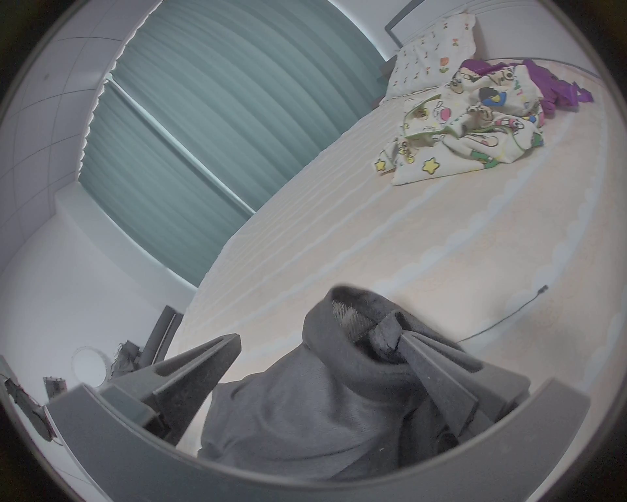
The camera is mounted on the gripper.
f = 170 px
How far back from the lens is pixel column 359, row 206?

27.0 cm

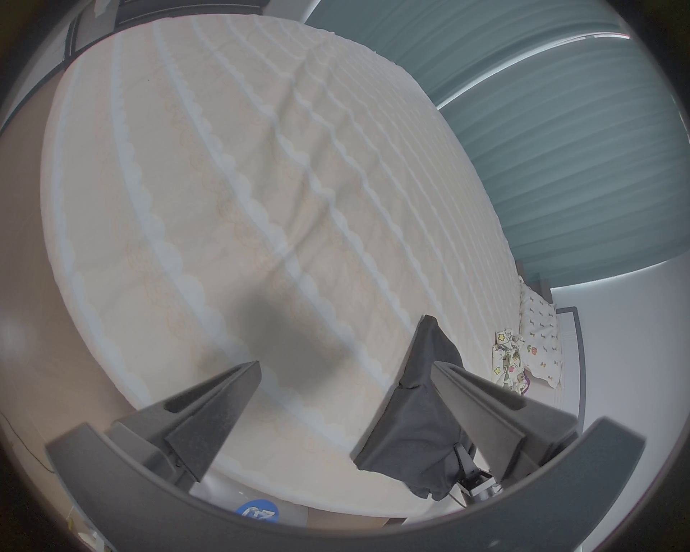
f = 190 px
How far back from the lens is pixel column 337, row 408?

14.9 cm

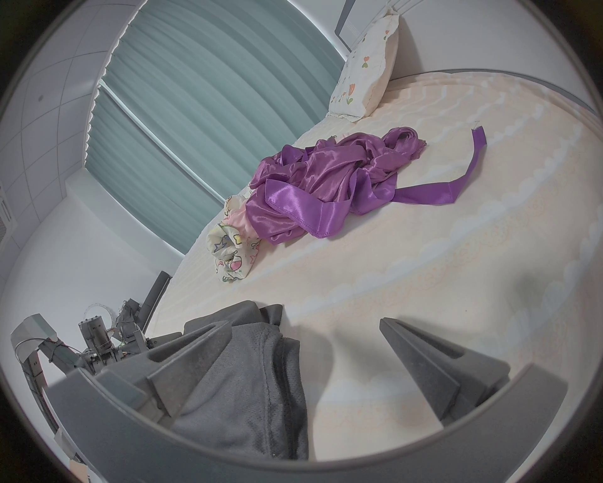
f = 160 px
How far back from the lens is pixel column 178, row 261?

236.3 cm

